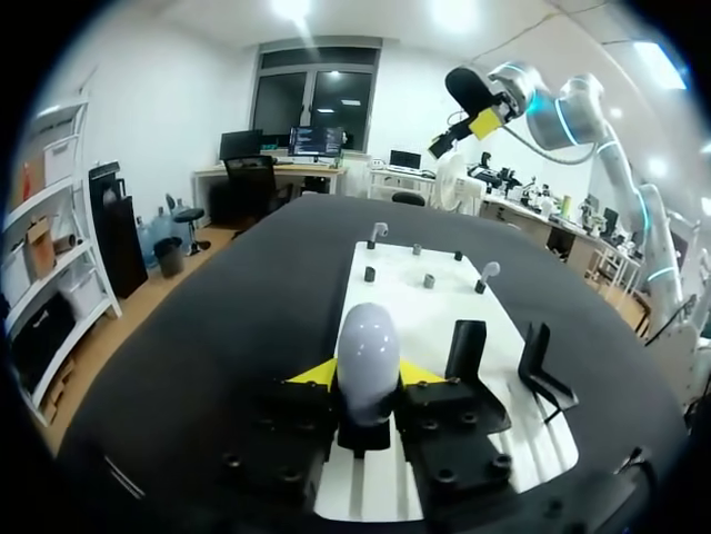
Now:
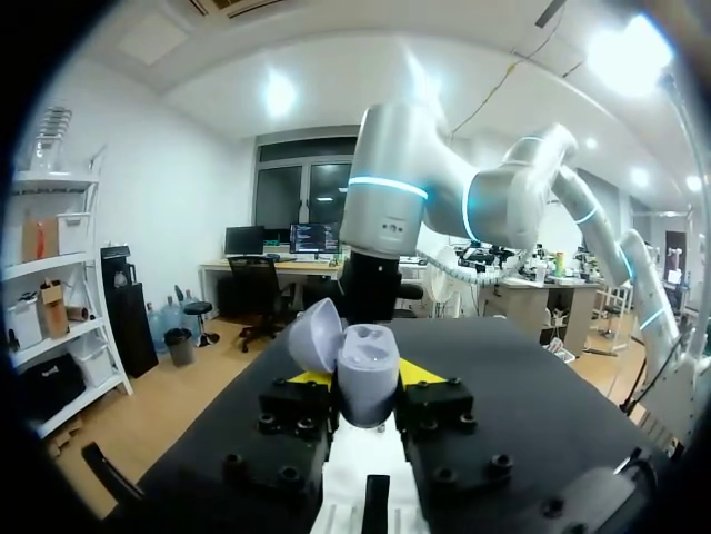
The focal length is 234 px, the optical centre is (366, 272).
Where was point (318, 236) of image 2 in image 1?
[319, 139]
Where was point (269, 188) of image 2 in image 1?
[270, 94]
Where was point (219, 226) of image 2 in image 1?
[214, 134]
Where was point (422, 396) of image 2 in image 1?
on the gripper
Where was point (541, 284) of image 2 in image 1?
[546, 219]
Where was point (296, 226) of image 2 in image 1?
[296, 129]
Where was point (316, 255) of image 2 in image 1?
[315, 158]
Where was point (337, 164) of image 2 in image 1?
[344, 72]
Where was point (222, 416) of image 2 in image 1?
[210, 278]
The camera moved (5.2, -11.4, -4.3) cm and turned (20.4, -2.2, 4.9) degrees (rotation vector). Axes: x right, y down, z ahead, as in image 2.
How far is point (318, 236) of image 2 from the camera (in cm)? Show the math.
Same point in image 1: (319, 139)
Lens distortion: too large to triangulate
Depth by eye ≈ 254.0 cm
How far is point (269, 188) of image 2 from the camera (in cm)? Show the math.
Same point in image 1: (270, 94)
Lens distortion: too large to triangulate
Depth by eye ≈ 308.2 cm
